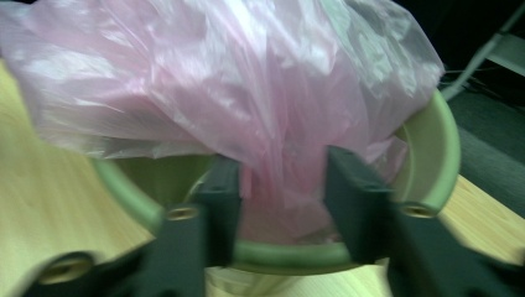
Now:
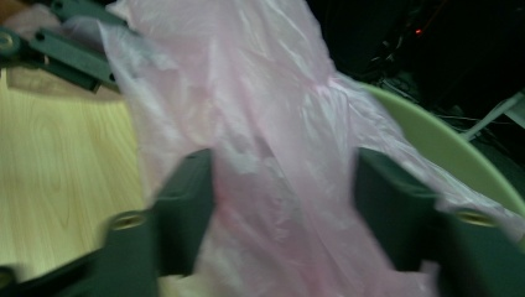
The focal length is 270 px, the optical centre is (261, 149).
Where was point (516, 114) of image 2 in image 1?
[500, 57]
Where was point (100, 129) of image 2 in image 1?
hidden
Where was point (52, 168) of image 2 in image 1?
[15, 157]
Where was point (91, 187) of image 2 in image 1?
[54, 168]
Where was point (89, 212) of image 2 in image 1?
[54, 189]
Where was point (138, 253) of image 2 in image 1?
on the gripper
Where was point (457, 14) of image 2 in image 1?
out of view
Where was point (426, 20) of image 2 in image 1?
out of view
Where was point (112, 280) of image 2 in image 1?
on the gripper
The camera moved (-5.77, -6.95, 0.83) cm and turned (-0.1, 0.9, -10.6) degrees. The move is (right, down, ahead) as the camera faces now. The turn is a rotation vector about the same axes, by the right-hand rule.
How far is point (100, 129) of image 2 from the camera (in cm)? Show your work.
Same point in image 1: hidden, so can't triangulate
Estimated depth ~ 36.2 cm
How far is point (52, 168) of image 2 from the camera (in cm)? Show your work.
Same point in image 1: (15, 157)
Lens distortion: small
With the camera's turn undone = (15, 157) rotated by (0.1, -0.9, 10.6) degrees = (10, 110)
Parallax in y = 110 - 168 = -58 px
Pixels from centre = 110 - 149 = -39 px
Depth = (focal length * move down - pixels from centre * move ahead) / parallax = (270 * (-6.95) - (-39) * 0.83) / (-58) = (-1876.5 - (-32.37)) / (-58) = -1844.13 / (-58) = 31.8 cm
